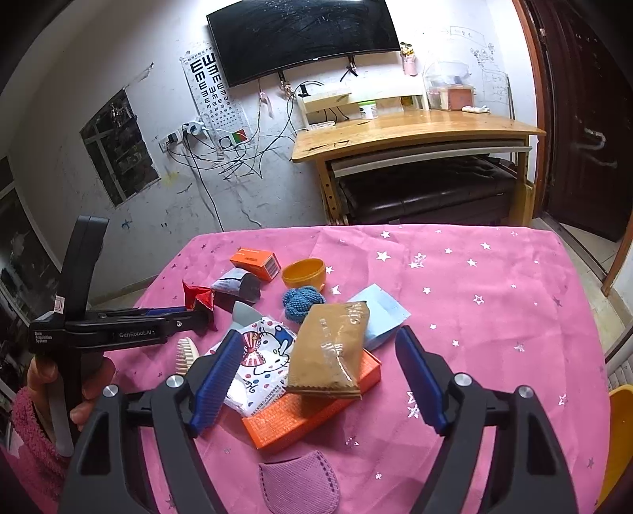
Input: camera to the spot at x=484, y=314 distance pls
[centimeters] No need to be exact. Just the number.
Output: 16
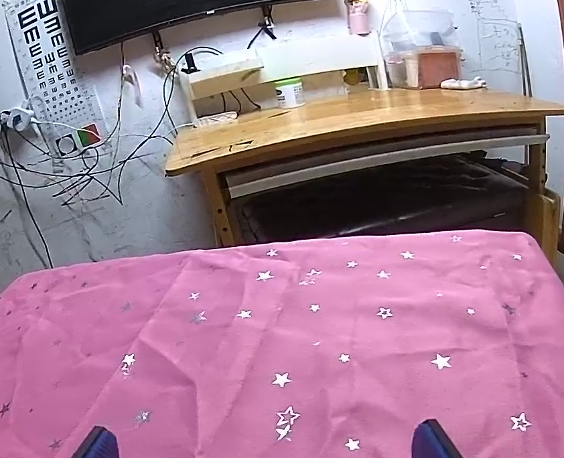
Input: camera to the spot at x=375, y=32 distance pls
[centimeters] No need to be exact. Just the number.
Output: 144
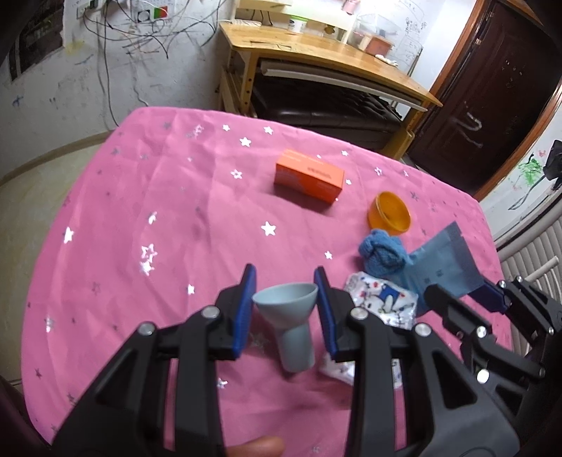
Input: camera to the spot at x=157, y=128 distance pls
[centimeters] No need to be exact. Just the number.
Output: 19
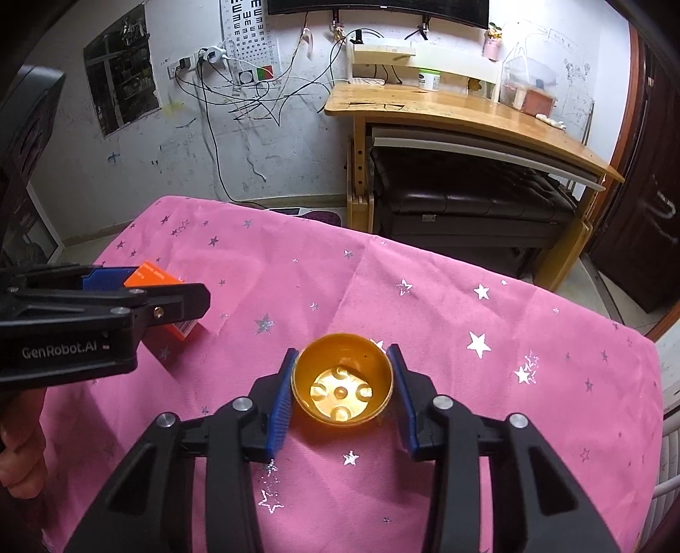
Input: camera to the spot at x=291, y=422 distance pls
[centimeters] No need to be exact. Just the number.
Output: 11
